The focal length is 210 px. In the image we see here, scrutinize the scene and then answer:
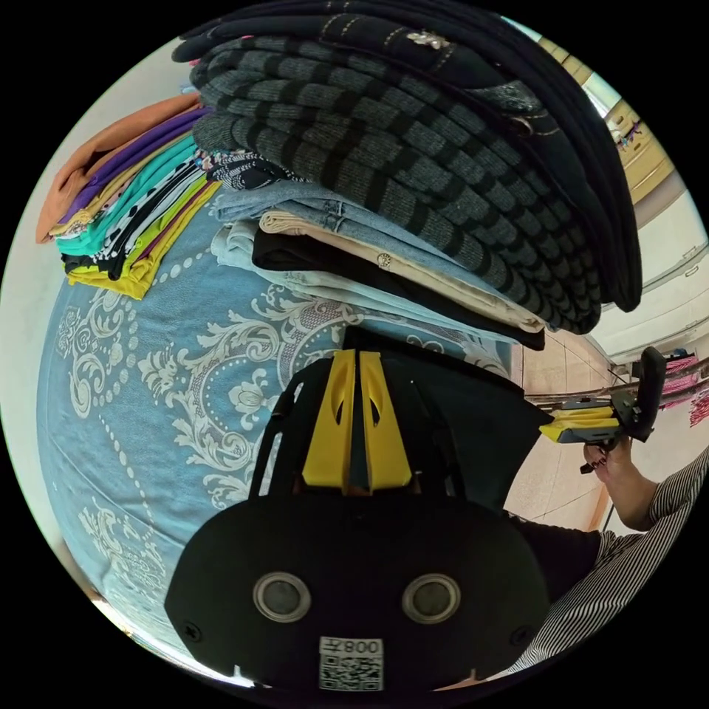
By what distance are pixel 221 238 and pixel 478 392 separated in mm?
422

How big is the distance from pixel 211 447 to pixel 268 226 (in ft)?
0.923

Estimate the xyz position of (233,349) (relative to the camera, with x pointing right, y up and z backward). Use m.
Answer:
(-0.168, 0.013, -0.246)

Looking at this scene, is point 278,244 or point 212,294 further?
point 212,294

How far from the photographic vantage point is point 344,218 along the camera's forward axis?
6.73 inches

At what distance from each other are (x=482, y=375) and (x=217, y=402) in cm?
38.3

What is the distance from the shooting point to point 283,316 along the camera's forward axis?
26.5 cm

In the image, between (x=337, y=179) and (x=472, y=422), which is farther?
(x=472, y=422)

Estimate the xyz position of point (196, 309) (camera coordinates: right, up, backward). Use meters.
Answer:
(-0.240, 0.074, -0.245)

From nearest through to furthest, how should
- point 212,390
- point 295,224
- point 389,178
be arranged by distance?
point 389,178 → point 295,224 → point 212,390

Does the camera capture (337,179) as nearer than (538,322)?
Yes

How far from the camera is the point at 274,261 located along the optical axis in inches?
8.37

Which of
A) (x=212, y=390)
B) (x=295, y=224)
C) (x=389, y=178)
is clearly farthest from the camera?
(x=212, y=390)

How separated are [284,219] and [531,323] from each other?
36.0 cm

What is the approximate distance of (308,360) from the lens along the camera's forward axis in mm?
259

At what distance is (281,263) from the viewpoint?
21.5 centimetres

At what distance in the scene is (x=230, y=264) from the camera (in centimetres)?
25.4

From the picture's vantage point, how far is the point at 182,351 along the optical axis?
9.10 inches

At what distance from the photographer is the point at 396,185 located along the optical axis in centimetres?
11.1

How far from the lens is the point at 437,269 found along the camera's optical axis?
193 mm

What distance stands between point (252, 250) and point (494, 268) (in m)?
0.262

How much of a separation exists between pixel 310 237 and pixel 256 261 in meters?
0.070

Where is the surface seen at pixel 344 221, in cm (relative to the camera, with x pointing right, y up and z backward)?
(-1.4, 13.1, -17.1)
